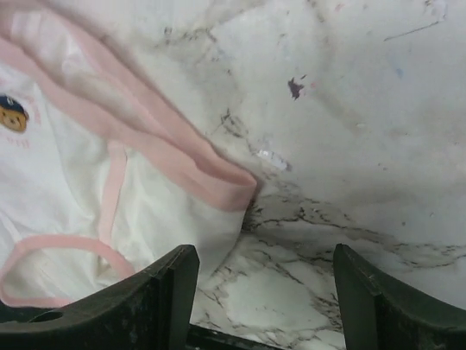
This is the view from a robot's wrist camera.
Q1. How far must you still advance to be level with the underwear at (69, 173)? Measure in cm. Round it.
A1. 6 cm

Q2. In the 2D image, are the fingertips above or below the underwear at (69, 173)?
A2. below

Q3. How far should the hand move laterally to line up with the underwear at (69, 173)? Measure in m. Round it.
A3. left: 0.11 m

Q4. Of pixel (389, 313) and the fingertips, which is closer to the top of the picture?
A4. the fingertips

